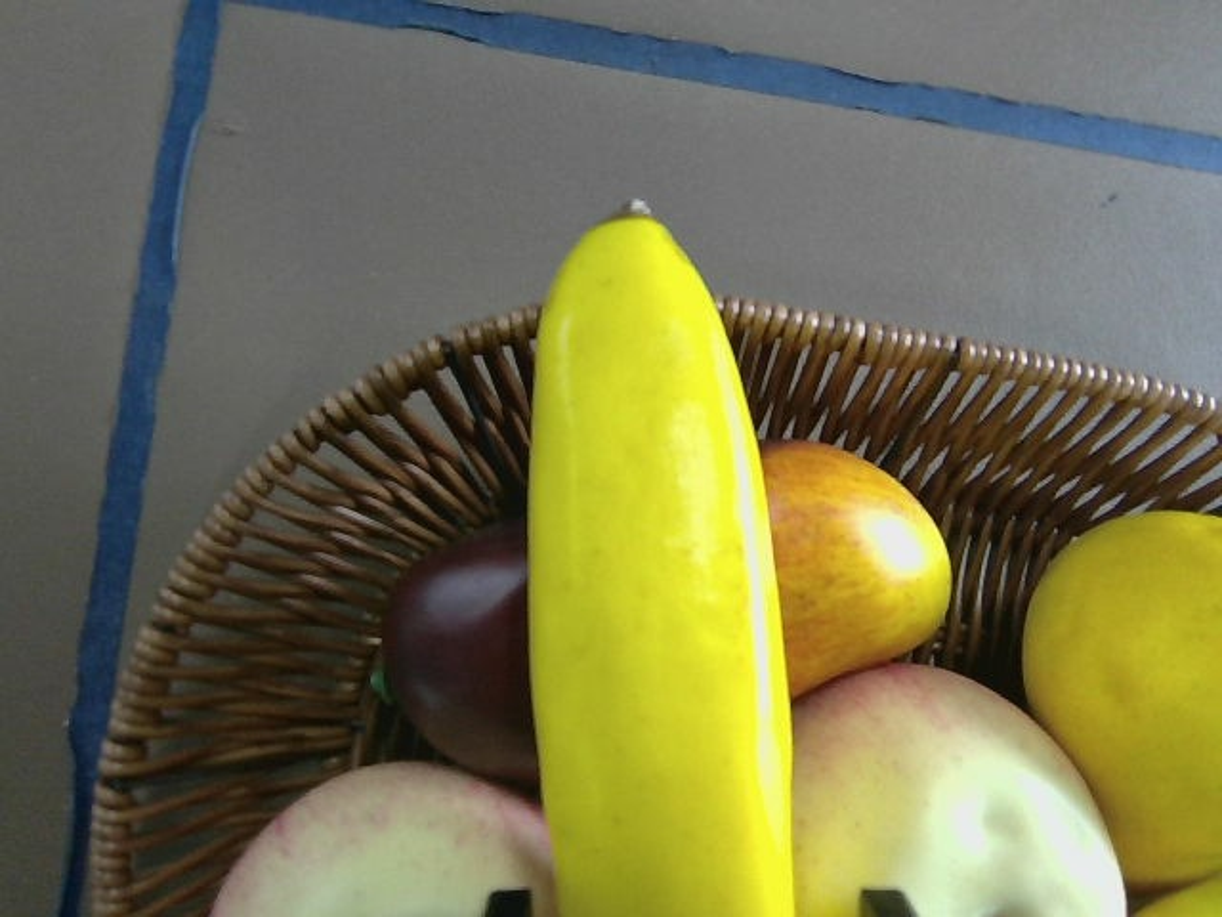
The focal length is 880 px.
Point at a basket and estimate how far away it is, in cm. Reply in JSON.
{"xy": [249, 702], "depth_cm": 19.7}
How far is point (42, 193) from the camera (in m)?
0.219
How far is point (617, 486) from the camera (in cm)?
13.5
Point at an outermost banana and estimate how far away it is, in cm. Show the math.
Location: (659, 692)
Edge pixels: (528, 576), (770, 556)
Apparent size = √((770 − 528)² + (576 − 556)²) = 243 px
Actual size ≈ 3.9 cm
Distance = focal length × actual size ÷ apparent size = 880 × 3.9 ÷ 243 = 14.1 cm
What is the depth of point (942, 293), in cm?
23.5
